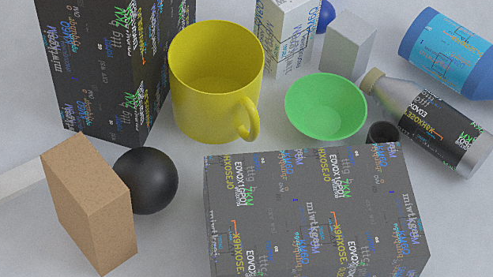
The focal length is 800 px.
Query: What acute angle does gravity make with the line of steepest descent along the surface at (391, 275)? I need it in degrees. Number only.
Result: 0
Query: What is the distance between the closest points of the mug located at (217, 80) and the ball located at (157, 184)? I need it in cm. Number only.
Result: 4.9
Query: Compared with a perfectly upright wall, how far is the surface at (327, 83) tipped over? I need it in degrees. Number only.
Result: 36
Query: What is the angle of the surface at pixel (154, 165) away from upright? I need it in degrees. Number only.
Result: 70
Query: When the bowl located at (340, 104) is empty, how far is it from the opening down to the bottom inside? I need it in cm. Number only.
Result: 2.8
